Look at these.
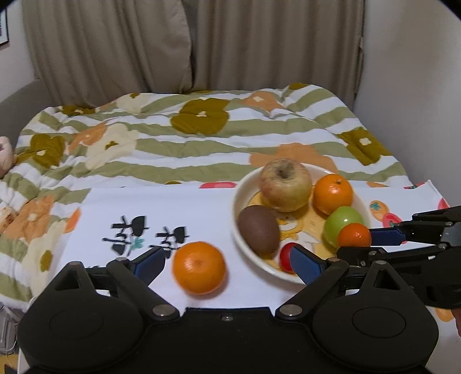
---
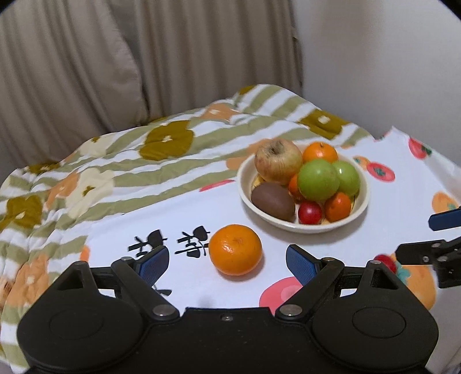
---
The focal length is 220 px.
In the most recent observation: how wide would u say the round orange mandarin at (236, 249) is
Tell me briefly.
The real width of the round orange mandarin at (236, 249) is roughly 0.057m.
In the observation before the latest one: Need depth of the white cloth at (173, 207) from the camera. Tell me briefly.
Along the camera's viewing axis, the white cloth at (173, 207) is 0.319m out.
